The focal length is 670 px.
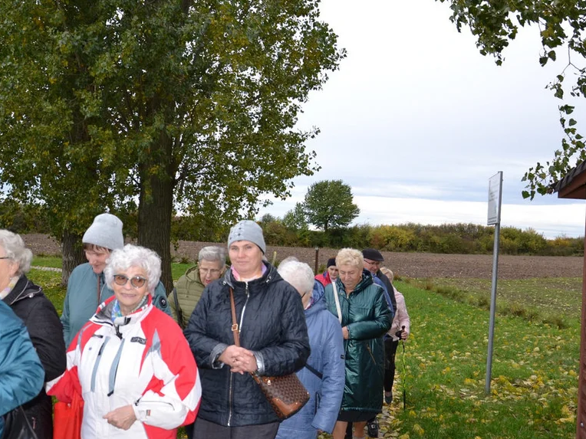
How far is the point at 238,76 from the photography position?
15.8 metres

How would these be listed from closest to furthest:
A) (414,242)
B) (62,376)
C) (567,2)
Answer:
1. (62,376)
2. (567,2)
3. (414,242)

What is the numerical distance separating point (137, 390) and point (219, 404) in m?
0.64

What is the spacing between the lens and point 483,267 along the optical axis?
49.0 meters

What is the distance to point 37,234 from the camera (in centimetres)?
4673

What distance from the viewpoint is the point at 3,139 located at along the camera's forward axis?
15.4 meters

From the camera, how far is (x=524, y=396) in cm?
1044

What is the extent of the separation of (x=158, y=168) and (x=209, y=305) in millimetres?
11230

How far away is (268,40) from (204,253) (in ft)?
37.5

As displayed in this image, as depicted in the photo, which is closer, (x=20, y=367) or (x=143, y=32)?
(x=20, y=367)

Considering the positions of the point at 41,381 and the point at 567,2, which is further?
the point at 567,2

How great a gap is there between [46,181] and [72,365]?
12.1 meters

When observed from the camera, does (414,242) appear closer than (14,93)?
No

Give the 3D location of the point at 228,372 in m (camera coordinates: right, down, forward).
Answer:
(-0.38, 0.91, 3.98)

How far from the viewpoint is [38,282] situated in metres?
24.0

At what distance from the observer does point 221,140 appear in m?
17.0

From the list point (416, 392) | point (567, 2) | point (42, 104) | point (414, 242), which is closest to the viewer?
point (567, 2)

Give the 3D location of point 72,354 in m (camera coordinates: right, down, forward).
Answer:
(-1.25, 0.77, 3.79)

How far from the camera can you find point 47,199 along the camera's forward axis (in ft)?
49.9

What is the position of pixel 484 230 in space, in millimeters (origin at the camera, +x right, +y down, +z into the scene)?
(19751, 1096, 68944)

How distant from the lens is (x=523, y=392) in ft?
35.5

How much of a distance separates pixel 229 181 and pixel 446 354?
658 centimetres

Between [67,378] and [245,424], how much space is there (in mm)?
1058
